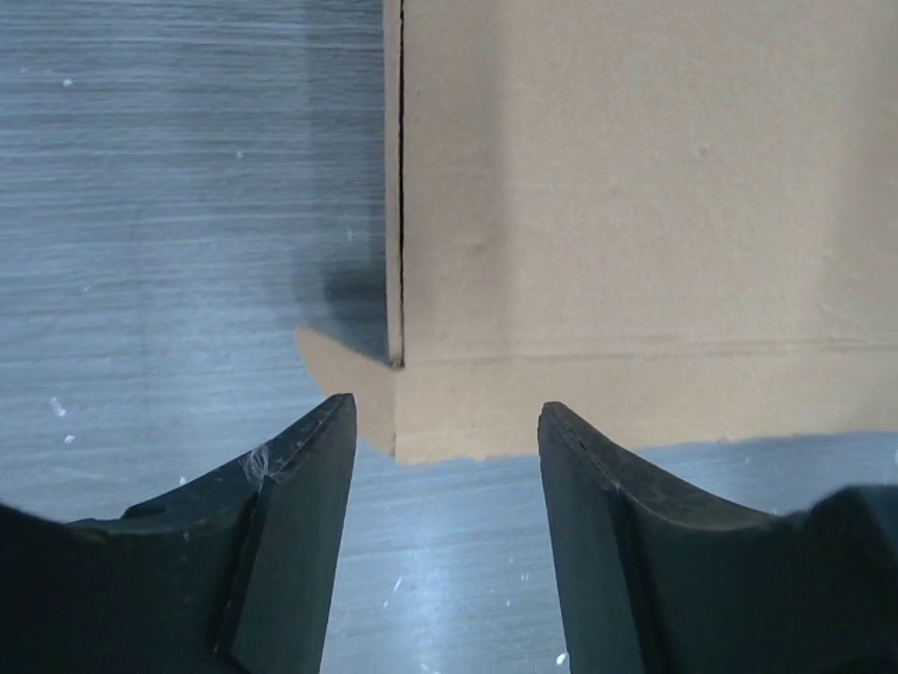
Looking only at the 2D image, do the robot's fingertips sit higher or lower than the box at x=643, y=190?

lower

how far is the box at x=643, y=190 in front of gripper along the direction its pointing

approx. 8.3 centimeters

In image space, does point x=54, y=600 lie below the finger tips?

yes

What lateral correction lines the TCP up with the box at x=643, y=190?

right by 7.1 centimeters

